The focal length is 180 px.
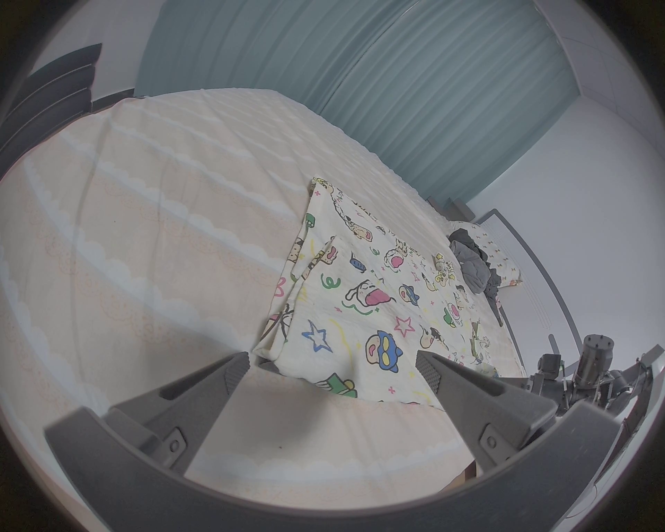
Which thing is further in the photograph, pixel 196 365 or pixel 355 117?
pixel 355 117

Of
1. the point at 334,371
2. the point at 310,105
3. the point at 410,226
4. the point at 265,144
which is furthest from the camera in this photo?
the point at 310,105

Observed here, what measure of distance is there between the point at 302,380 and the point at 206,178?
0.23 metres

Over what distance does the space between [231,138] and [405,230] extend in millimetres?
459

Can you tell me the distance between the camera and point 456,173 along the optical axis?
1.38 metres

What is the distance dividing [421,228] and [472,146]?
1390 mm

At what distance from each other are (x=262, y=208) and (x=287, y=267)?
82 millimetres

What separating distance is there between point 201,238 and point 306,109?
1.08 m

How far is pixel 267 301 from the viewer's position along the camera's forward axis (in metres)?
0.14

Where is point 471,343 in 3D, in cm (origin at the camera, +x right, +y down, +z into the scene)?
(32.0, 17.6, 32.5)

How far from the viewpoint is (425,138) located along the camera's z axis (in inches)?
45.21

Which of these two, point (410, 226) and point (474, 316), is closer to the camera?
point (474, 316)

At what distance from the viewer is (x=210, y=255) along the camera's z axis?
0.13m

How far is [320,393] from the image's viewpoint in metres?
0.11

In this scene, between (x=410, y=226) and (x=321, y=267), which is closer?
(x=321, y=267)

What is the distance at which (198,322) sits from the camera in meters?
0.10

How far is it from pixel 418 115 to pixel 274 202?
4.967 feet

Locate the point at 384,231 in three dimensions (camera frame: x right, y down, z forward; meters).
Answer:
(0.105, -0.068, 0.345)

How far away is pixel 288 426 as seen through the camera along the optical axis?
0.09 metres

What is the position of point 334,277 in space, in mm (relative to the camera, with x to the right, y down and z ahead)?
(4, 11, 177)

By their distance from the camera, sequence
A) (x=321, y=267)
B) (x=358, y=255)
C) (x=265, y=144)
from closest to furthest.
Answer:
1. (x=321, y=267)
2. (x=358, y=255)
3. (x=265, y=144)

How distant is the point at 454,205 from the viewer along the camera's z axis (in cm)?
159.1

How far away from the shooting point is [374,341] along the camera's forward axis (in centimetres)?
15.6
